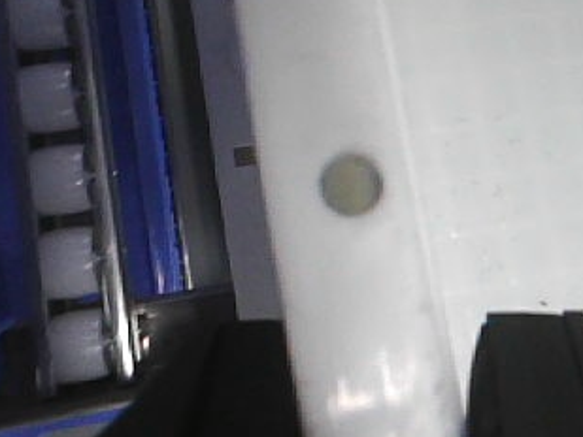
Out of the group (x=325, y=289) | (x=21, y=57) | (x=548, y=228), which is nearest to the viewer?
(x=325, y=289)

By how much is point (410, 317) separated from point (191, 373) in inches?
1.00

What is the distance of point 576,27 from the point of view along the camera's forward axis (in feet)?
1.008

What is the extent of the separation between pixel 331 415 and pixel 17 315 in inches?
12.53

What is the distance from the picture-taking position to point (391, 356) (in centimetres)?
8.8

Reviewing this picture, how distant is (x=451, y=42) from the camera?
307 mm

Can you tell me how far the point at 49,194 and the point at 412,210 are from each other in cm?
32.7

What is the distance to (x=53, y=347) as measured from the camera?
0.390 metres

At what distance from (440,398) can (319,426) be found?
0.012m

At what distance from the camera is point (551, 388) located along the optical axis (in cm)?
8.9

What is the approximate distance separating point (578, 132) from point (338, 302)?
239 mm

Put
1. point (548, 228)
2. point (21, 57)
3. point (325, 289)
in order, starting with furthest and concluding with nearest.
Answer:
point (21, 57) → point (548, 228) → point (325, 289)

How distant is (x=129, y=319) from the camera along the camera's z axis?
1.299ft

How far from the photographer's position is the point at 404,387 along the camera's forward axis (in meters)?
0.088

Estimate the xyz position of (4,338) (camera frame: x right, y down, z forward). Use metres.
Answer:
(-0.112, 0.047, 0.392)

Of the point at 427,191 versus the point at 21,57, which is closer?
the point at 427,191

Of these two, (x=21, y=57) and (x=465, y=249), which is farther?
(x=21, y=57)

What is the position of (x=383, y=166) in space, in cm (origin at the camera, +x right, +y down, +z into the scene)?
(0.9, -0.5, 8.8)

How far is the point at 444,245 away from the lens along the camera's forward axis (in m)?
0.307

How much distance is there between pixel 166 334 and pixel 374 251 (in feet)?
1.038

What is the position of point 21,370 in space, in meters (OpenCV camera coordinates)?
(-0.106, 0.059, 0.392)

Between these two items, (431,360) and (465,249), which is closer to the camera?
(431,360)

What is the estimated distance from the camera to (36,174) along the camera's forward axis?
396 millimetres
